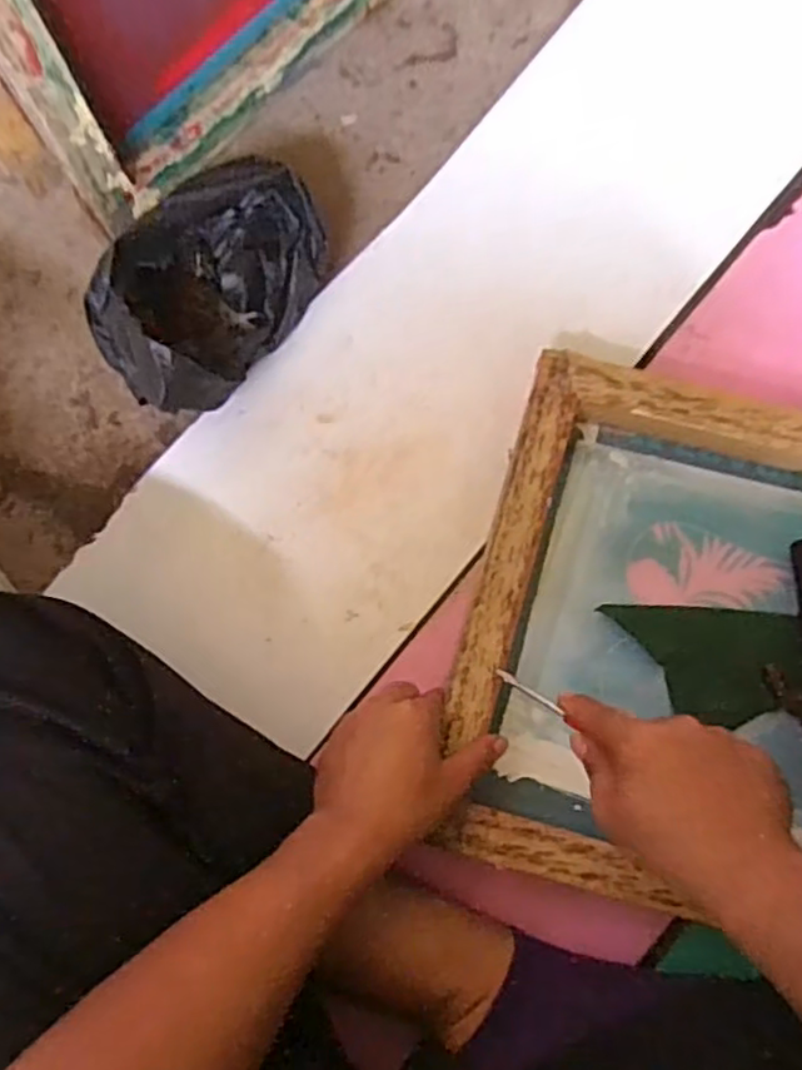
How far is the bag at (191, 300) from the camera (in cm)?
61.1
